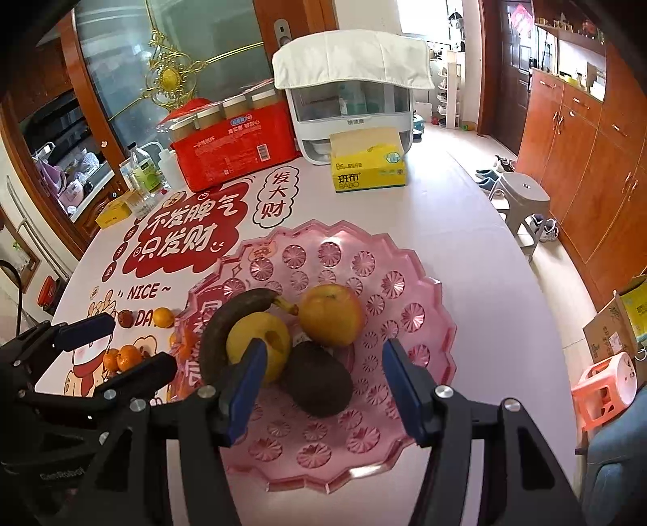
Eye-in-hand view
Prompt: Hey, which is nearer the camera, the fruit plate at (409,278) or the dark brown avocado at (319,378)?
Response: the dark brown avocado

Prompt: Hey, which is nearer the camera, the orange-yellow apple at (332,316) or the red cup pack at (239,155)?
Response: the orange-yellow apple

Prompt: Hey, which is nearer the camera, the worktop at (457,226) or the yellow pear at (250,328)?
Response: the yellow pear

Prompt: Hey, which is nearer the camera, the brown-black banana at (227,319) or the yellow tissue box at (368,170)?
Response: the brown-black banana

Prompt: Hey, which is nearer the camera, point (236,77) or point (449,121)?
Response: point (236,77)

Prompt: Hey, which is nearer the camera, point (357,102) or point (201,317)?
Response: point (201,317)

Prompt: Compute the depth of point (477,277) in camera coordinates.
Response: 0.287 m

